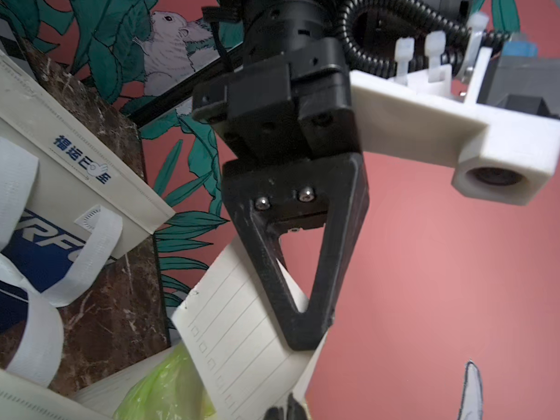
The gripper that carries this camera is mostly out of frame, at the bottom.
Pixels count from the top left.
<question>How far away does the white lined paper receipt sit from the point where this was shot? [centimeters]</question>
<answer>14.2 cm.</answer>
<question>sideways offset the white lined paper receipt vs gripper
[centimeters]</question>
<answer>Left 1.4 cm.</answer>
